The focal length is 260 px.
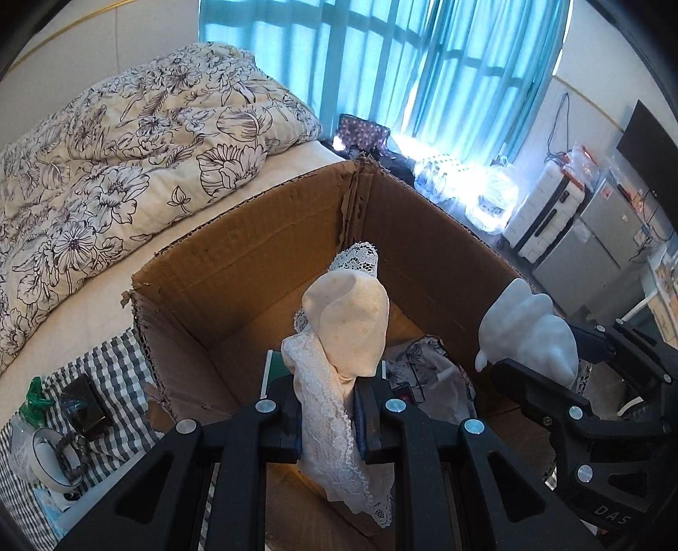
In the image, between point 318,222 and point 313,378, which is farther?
point 318,222

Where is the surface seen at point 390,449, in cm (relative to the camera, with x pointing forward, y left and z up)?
(6.5, -1.8, -4.6)

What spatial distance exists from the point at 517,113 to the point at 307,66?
4.347ft

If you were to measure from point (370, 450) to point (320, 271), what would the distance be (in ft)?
0.859

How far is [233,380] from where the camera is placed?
24.5 cm

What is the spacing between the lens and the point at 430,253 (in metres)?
0.219

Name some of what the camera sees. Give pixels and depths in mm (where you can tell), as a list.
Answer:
- cream lace cloth [345, 335]
- floral quilt [127, 161]: 314 mm

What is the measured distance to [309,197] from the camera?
0.675 feet

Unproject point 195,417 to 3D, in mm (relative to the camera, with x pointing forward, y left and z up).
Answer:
(114, 70, -67)

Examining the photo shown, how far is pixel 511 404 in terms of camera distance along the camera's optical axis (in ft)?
0.624

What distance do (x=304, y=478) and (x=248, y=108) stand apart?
513mm

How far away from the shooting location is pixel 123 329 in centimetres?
25.9

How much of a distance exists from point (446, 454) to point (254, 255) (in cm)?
19.1

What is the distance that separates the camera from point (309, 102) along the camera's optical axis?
1212 millimetres

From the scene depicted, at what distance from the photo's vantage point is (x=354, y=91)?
1.355m

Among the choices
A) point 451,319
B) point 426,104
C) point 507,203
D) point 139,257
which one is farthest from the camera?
point 426,104

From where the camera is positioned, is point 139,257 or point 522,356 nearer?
point 522,356

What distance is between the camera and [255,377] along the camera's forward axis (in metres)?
0.250
